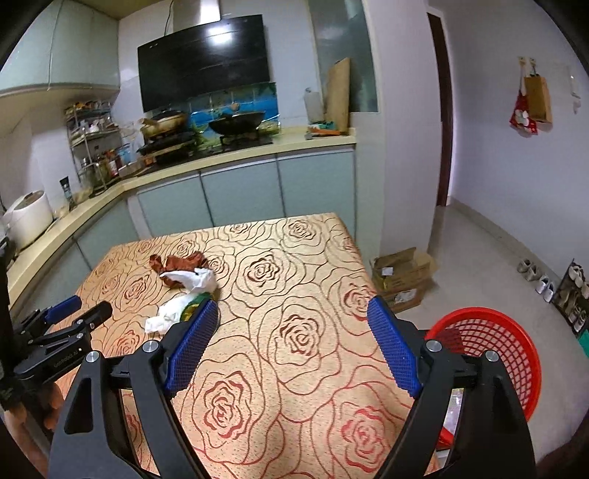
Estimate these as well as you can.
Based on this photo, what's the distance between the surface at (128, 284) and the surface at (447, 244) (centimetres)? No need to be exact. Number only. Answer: 183
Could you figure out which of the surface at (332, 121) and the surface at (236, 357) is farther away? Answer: surface at (332, 121)
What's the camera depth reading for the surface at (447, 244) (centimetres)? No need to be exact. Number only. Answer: 142
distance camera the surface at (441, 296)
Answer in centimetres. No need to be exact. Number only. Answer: 104
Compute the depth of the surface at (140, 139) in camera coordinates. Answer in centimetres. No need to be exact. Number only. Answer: 119
